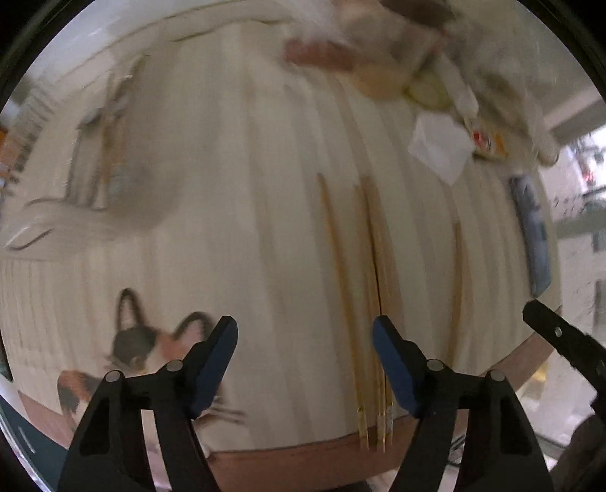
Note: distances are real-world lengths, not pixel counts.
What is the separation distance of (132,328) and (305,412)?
0.518 feet

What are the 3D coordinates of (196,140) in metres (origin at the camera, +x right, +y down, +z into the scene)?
(-0.098, -0.105, 0.164)

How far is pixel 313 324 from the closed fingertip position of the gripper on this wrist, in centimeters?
3.6

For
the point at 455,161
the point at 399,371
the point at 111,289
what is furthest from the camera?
the point at 455,161

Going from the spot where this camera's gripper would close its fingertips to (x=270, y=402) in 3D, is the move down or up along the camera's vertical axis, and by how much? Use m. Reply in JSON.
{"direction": "down", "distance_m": 0.076}

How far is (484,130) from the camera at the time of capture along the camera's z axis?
193 mm

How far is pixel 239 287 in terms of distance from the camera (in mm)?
160

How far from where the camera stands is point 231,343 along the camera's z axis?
0.097 m

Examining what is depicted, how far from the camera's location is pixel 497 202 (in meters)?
0.205

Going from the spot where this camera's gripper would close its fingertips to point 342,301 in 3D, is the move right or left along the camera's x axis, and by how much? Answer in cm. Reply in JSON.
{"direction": "right", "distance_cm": 2.6}

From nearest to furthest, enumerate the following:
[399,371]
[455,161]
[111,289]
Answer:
[399,371], [111,289], [455,161]

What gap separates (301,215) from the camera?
17.1cm

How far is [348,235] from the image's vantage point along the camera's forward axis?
0.572ft

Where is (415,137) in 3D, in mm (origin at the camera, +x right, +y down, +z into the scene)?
(105, -121, 185)

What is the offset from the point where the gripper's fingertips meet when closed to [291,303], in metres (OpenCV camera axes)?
(-0.012, -0.004, 0.034)

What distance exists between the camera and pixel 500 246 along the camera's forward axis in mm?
201

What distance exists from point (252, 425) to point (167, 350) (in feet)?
0.300

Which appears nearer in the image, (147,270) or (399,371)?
(399,371)

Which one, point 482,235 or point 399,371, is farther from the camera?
point 482,235

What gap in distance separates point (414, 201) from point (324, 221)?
3.40 inches

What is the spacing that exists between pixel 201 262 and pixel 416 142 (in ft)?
0.714

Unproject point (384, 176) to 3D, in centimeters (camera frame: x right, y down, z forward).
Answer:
(6.6, -7.4, 18.4)

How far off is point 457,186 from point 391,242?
109 mm

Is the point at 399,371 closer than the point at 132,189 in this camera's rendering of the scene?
Yes

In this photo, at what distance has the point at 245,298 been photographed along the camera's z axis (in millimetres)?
160

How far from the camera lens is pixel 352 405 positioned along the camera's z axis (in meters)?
0.162

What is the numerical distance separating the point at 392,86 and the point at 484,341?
0.282 metres
